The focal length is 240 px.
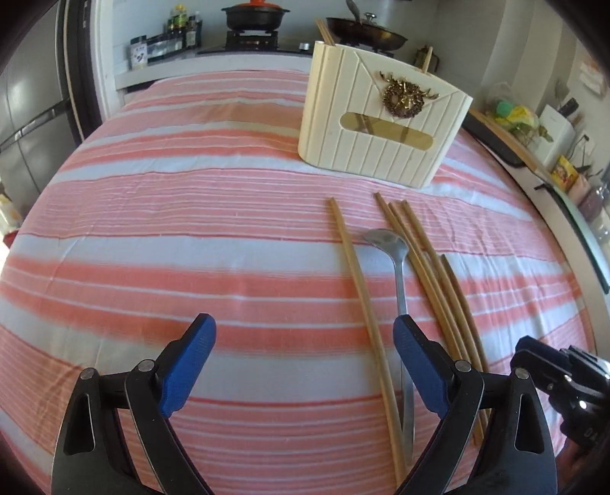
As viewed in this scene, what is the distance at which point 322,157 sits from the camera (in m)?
0.219

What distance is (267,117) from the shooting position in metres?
0.286

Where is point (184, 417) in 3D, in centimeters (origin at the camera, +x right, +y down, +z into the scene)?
(-6.2, 8.7, 8.9)

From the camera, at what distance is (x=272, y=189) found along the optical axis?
0.647 feet

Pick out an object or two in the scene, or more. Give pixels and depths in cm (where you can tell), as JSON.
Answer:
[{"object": "pot", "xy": [253, 15]}, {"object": "metal spoon", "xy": [400, 281], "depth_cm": 15.3}, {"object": "single chopstick", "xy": [362, 297], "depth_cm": 14.8}, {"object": "table", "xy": [152, 228], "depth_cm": 15.6}, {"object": "cream utensil holder", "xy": [381, 122], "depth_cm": 18.2}]

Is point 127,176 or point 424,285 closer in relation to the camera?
point 424,285

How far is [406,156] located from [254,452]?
26.5cm

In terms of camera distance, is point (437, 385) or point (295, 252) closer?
point (437, 385)

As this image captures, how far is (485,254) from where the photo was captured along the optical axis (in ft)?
0.647

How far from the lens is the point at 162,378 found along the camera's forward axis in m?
0.061

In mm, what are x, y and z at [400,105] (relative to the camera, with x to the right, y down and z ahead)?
(84, -127, 162)

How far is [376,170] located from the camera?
22.6cm

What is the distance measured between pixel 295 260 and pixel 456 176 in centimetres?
28.6

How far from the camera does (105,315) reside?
110 mm

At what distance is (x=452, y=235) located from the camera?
20.2cm

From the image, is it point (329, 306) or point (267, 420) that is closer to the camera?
point (267, 420)

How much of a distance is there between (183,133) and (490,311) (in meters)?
0.385

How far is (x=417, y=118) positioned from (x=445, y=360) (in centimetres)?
19.8
